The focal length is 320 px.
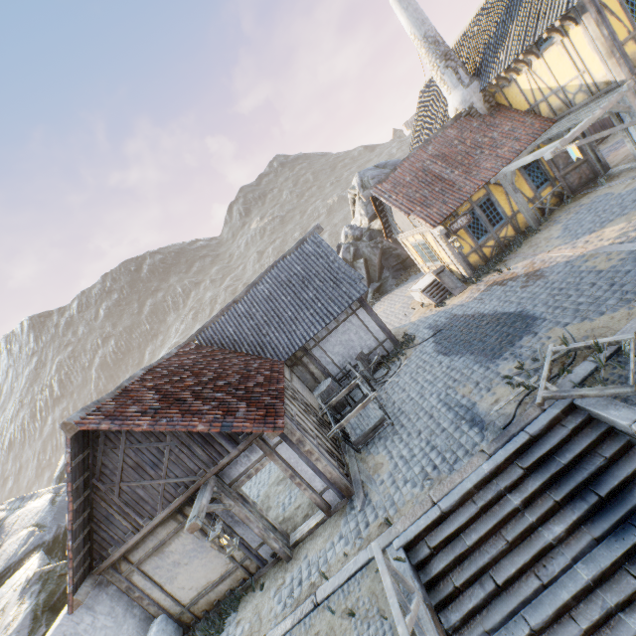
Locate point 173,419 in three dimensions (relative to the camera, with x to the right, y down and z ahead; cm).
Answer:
(-307, 217, 676)

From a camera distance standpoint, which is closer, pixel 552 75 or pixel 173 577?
pixel 173 577

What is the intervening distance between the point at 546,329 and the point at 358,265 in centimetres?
1514

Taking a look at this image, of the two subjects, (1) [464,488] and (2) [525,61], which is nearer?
(1) [464,488]

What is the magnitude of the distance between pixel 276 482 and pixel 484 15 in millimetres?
21940

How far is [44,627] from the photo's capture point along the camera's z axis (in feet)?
29.4

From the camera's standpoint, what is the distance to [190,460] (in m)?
7.38

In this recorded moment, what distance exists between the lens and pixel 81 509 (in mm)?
6930

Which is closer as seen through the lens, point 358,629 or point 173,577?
point 358,629

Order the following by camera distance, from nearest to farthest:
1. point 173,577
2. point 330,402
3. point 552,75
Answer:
point 173,577 → point 330,402 → point 552,75

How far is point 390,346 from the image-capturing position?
13.4 m

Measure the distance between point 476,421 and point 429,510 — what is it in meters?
2.27

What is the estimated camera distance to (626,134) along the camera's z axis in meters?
11.2

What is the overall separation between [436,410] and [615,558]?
4.15m

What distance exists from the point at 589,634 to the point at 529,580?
0.83 meters

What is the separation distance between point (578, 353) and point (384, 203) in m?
10.8

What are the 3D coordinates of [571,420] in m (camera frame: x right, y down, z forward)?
(4.81, 1.95, 6.02)

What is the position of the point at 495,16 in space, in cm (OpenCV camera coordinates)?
(753, -1281, 1351)

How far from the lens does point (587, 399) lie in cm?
596

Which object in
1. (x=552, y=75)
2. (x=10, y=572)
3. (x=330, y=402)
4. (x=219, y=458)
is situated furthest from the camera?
(x=10, y=572)

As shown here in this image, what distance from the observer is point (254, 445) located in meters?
7.77

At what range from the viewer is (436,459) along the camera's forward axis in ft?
23.9

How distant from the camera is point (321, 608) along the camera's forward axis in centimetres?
631
